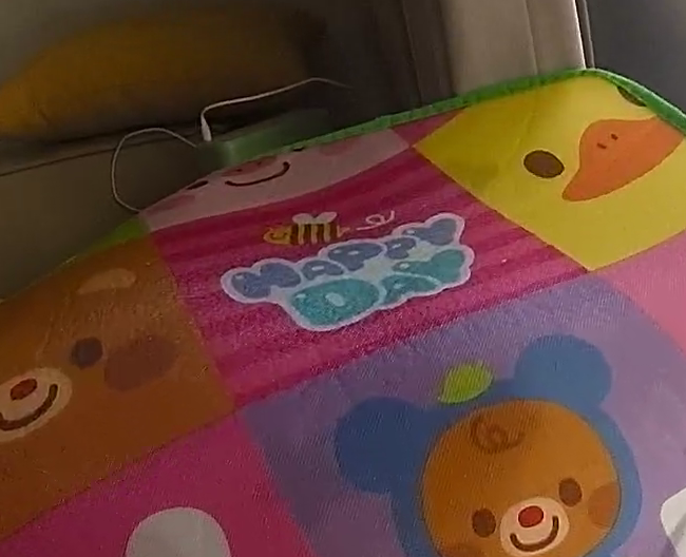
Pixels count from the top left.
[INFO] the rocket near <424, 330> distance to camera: not in frame
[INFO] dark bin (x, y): not in view
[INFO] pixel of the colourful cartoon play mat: <434, 346>
